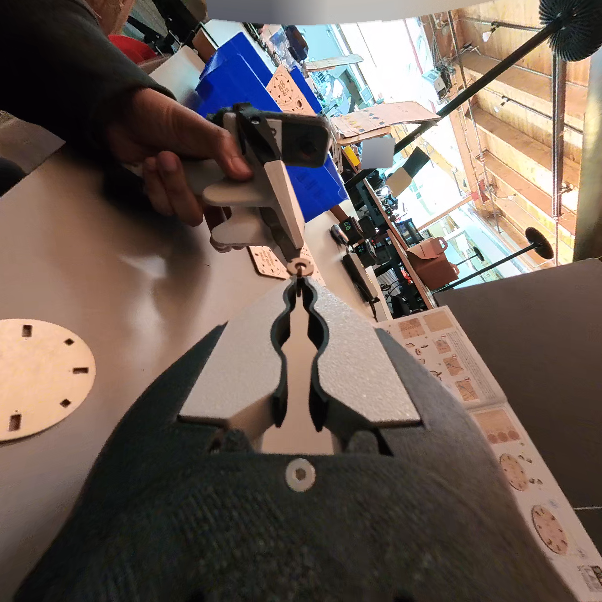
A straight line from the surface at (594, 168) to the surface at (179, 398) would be 396.9 centimeters long.
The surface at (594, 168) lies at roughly 245.7 centimeters from the camera.
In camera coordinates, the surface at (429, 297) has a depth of 201.5 centimeters.
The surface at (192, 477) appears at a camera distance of 4.9 centimeters.
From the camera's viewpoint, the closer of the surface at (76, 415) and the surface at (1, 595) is the surface at (1, 595).
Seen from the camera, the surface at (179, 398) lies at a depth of 6.8 centimeters.
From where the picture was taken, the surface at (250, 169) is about 17.9 centimeters away.
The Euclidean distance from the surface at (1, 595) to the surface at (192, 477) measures 10.9 centimeters.
